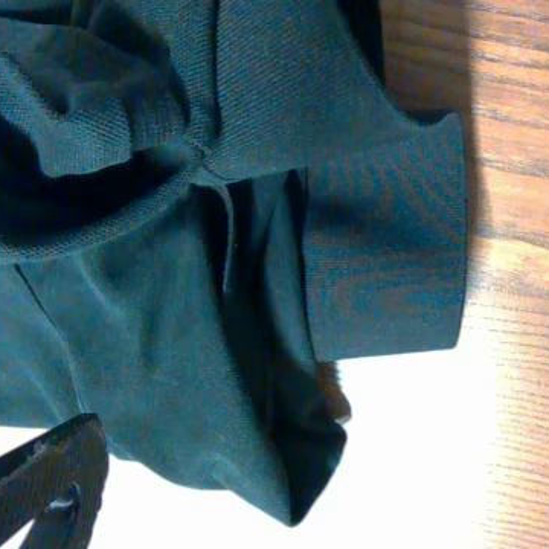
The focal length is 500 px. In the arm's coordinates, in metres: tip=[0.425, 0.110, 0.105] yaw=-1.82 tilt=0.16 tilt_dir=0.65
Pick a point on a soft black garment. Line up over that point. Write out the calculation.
Soft black garment: at (163, 205)
Going straight down, the gripper lands at: (378, 284)
Offset right in the image ≈ -0.055 m
Offset up in the image ≈ 0.038 m
Image right, in the arm's axes = (cos(yaw), sin(yaw)) = (cos(-1.82), sin(-1.82)) = (-0.247, -0.969)
Image up, in the arm's axes = (-sin(yaw), cos(yaw)) = (0.969, -0.247)
Move = offset right × image right + offset up × image up = -0.055 × (-0.247, -0.969) + 0.038 × (0.969, -0.247) = (0.050, 0.044) m
Goal = tip + move = (0.425, 0.110) + (0.050, 0.044) = (0.475, 0.154) m
Distance to move = √(0.050² + 0.044²) = 0.067 m
Lined up before moving (within 0.02 m)? 0.067 ≥ 0.02, so no
